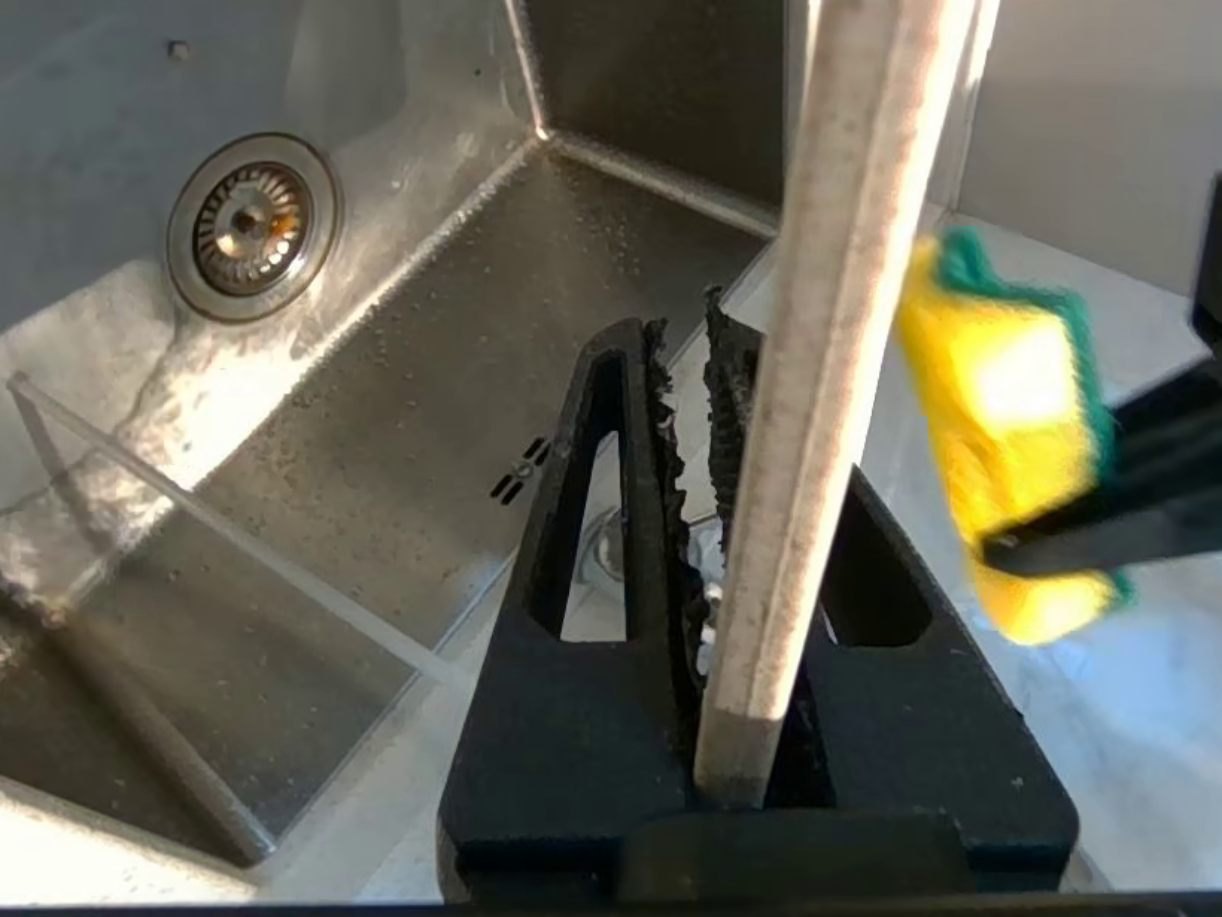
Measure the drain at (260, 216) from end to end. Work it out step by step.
Real size ≈ 11.4 cm
Edges: (192, 306), (312, 150)
Size in the image = √((312 − 192)² + (306 − 150)²) = 197 px
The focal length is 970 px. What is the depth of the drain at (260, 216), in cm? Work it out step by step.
Distance from the camera = focal length × real size / size in the image = 970 × 11.4 / 197 = 56.1 cm
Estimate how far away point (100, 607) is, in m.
0.562
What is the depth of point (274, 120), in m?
0.536
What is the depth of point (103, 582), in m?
0.568
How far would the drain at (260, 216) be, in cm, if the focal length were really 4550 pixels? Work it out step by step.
Distance from the camera = focal length × real size / size in the image = 4550 × 11.4 / 197 = 263.3 cm
